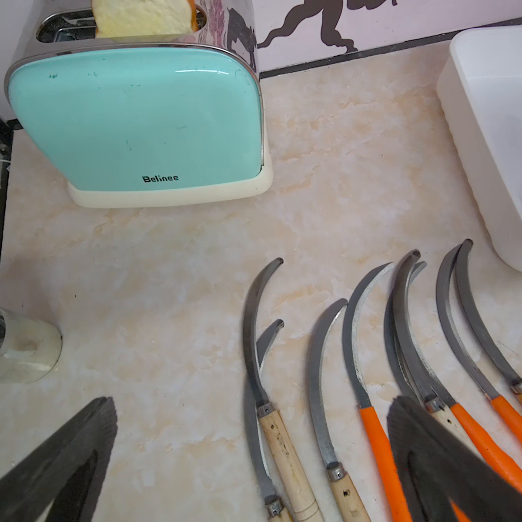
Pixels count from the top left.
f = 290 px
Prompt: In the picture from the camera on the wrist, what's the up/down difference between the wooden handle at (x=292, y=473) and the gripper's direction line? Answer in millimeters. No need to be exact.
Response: 208 millimetres down

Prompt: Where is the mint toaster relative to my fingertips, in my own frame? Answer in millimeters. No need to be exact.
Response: 100 millimetres to the left, then 71 millimetres up, then 238 millimetres forward

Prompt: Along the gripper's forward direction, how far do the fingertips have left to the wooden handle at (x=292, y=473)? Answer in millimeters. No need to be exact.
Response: Roughly 91 millimetres

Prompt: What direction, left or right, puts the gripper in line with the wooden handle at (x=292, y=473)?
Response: Right

